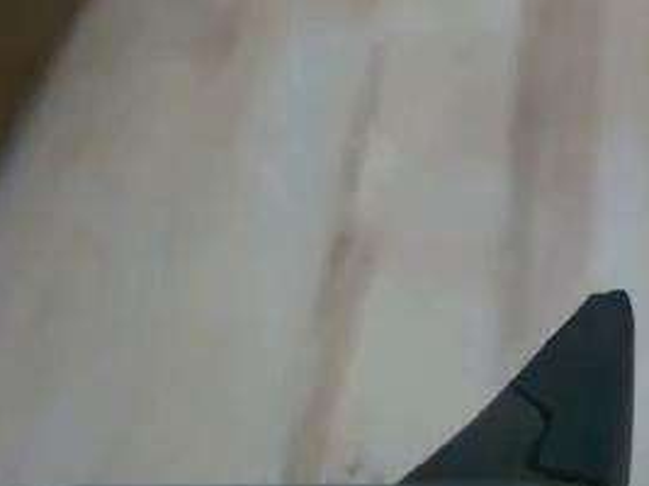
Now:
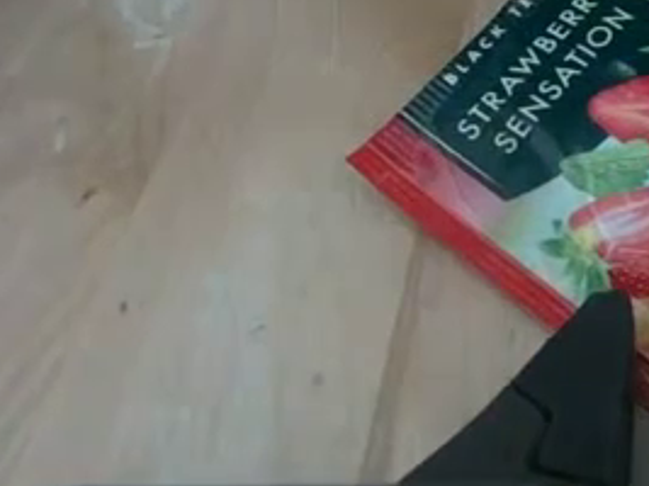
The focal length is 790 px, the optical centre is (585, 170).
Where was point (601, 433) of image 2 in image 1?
on the gripper
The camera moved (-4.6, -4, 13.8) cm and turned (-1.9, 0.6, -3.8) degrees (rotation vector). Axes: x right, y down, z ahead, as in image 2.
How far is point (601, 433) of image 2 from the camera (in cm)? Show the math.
Same point in image 1: it moves with the camera, so can't triangulate
Estimated depth: about 6.6 cm
